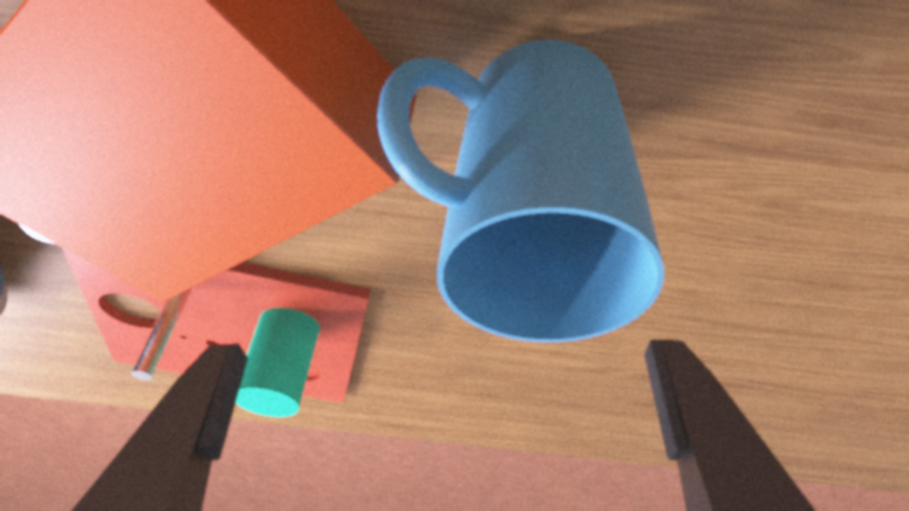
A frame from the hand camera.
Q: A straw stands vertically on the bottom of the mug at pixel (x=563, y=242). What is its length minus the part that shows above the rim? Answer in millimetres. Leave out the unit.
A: 93
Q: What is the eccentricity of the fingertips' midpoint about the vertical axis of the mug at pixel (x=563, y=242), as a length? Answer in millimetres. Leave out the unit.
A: 56
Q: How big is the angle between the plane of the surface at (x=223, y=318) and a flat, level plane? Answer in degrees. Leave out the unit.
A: 0
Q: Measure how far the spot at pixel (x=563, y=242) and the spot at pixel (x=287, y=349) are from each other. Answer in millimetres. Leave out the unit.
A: 204
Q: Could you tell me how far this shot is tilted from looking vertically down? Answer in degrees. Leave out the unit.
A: 51
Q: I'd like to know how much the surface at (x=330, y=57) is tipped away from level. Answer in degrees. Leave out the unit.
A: 90
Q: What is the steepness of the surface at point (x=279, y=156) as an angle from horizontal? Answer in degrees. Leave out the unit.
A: 0
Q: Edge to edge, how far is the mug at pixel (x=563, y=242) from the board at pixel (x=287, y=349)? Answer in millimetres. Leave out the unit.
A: 142
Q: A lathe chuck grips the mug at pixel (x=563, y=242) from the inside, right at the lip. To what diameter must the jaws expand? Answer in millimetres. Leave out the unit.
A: 69
